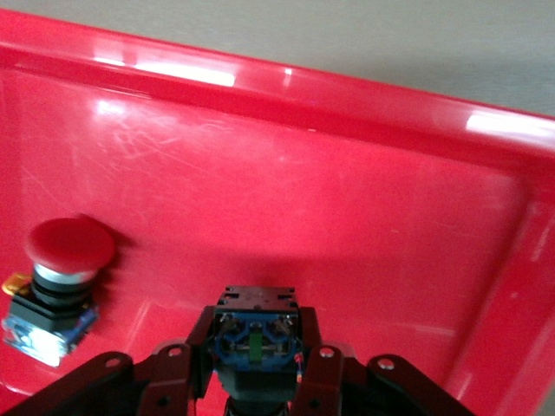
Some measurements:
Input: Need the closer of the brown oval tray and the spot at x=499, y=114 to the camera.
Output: Brown oval tray not visible.
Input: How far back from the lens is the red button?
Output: 0.158 m.
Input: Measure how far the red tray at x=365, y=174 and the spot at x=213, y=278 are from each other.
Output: 0.099 m.
